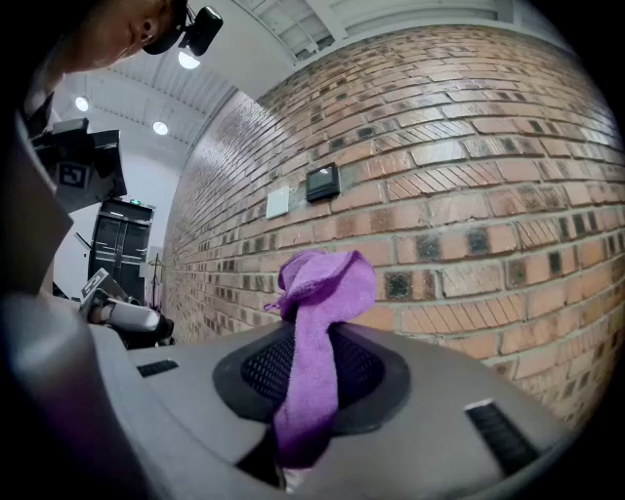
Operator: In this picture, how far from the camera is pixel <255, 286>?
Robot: 452 mm
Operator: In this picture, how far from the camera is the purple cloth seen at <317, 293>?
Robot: 95 mm
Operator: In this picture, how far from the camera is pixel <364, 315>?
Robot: 257 mm
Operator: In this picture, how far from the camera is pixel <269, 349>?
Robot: 67 mm
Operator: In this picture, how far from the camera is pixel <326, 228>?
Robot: 335 mm
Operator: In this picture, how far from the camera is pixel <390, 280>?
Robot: 243 mm
